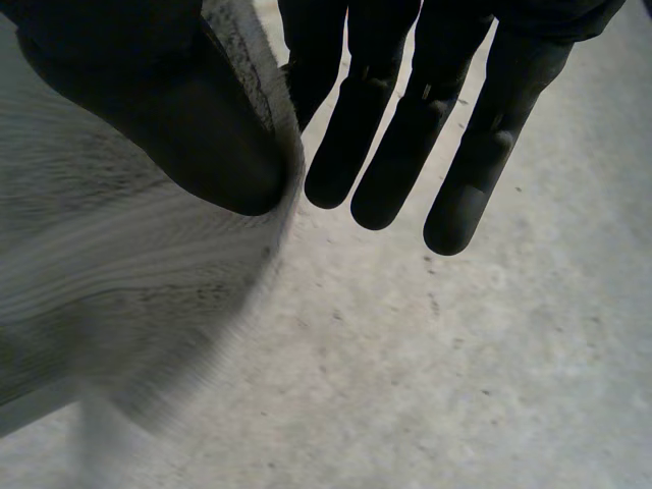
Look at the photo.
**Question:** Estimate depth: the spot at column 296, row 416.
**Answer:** 55.4 cm

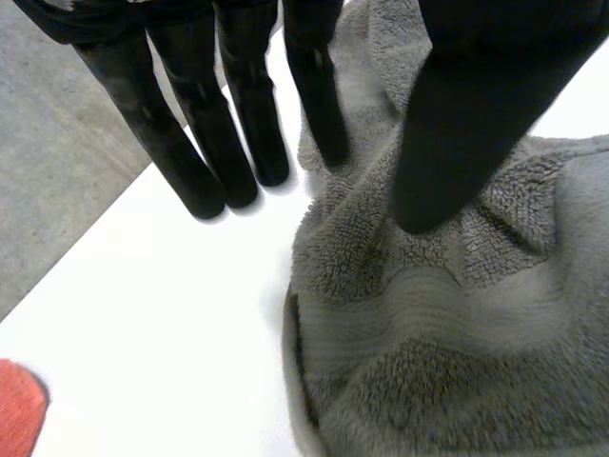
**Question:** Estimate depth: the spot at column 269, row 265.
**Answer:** 34.9 cm

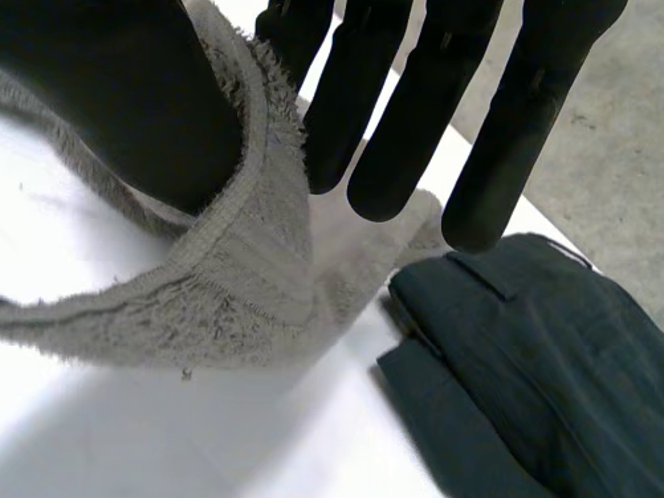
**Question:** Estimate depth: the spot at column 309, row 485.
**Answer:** 25.0 cm

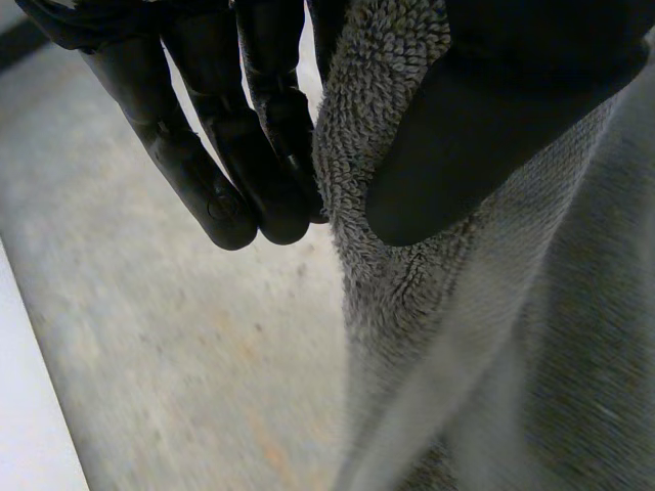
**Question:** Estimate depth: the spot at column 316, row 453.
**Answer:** 50.2 cm

